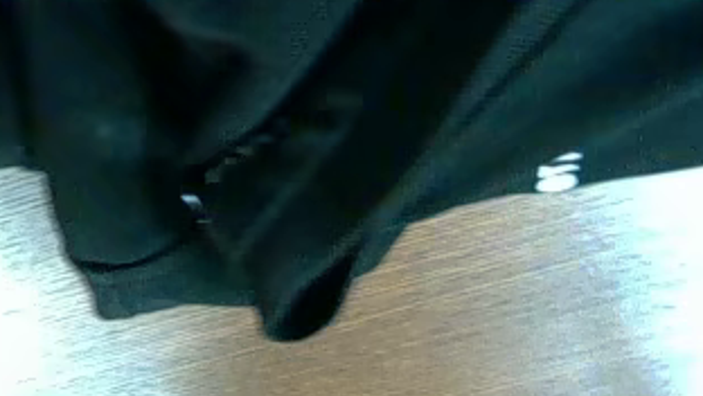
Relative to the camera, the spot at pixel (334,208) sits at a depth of 15.5cm.
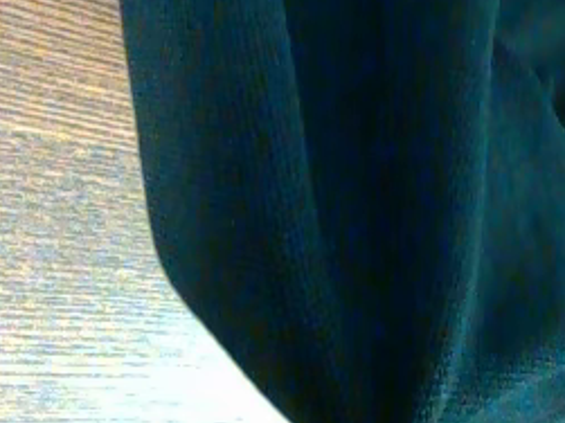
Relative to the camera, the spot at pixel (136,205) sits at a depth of 21.3cm.
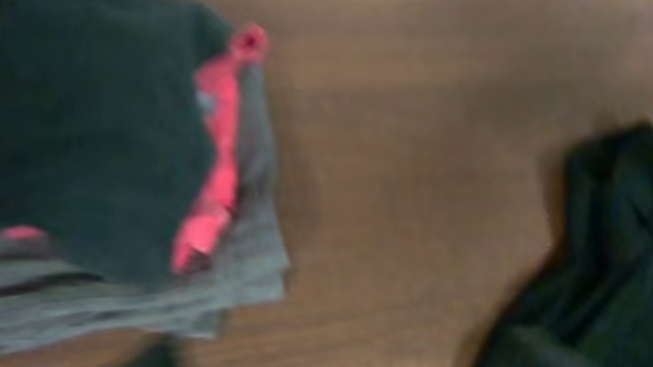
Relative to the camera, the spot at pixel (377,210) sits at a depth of 46.3cm.
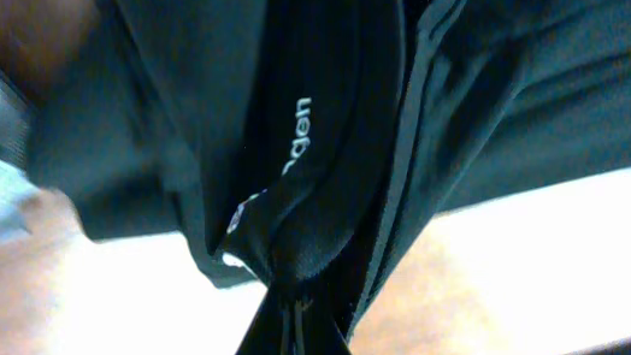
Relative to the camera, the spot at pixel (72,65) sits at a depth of 18.4cm.
